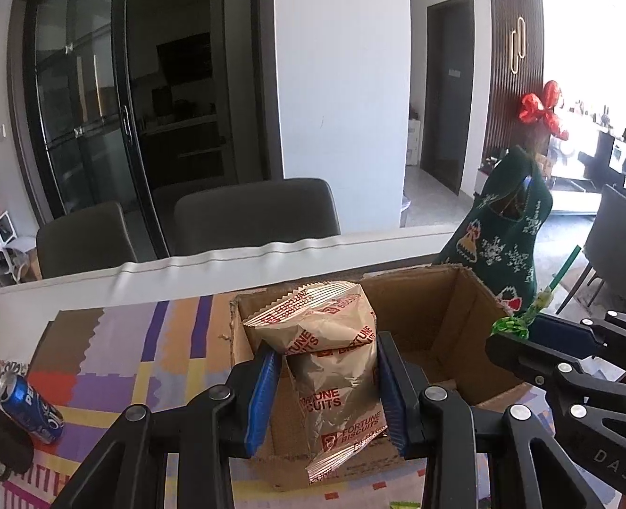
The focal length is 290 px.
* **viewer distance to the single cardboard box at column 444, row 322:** 31 centimeters.
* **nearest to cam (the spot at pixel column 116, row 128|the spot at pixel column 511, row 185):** The spot at pixel column 511, row 185.
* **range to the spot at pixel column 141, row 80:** 251 centimeters.
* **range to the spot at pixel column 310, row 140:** 122 centimeters.
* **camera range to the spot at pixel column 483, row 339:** 25 centimeters.
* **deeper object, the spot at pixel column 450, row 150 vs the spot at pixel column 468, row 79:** The spot at pixel column 450, row 150.
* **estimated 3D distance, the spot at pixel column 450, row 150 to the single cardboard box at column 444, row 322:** 307 centimeters.
